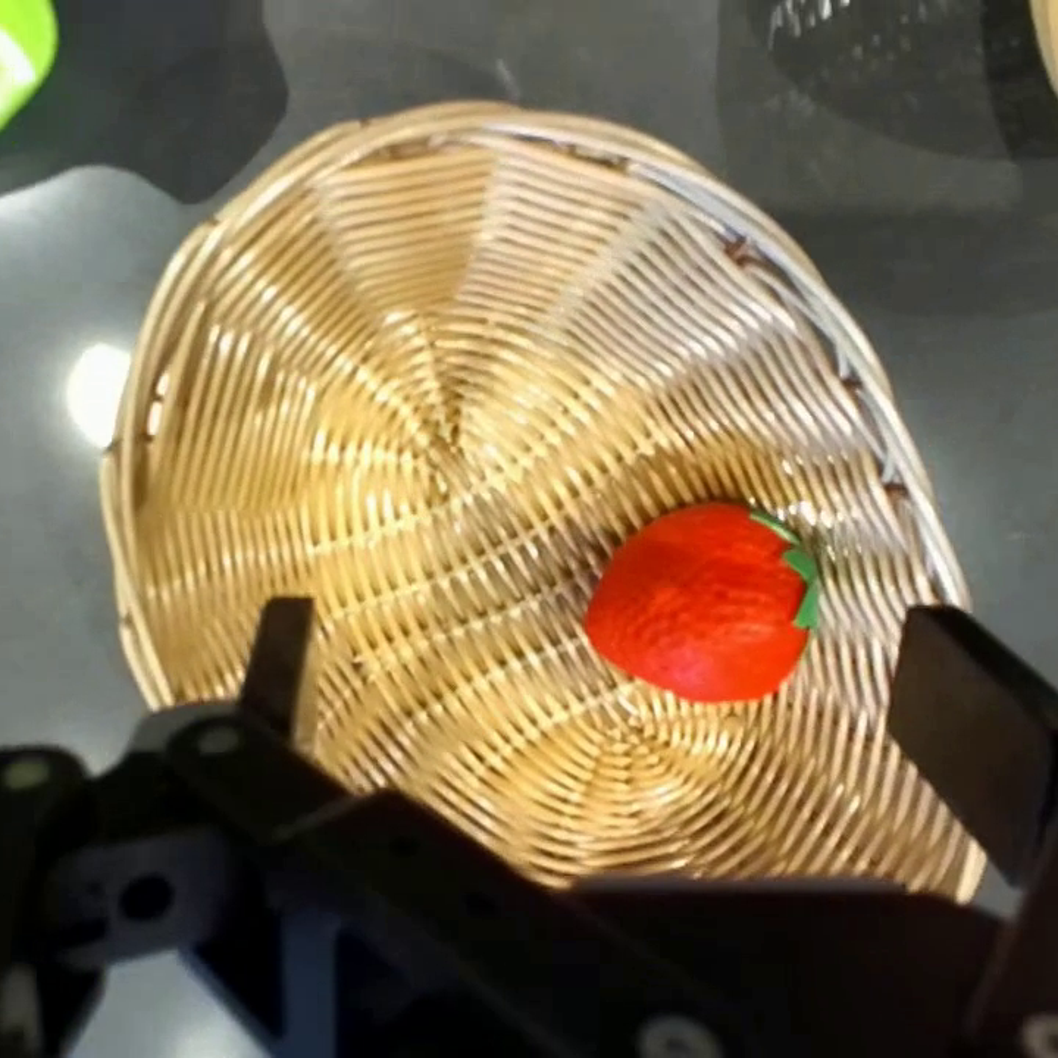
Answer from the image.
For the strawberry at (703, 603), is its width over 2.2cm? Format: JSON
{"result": true}
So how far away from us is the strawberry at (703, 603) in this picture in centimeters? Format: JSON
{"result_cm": 22.9}
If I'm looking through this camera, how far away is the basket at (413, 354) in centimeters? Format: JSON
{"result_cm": 25.0}
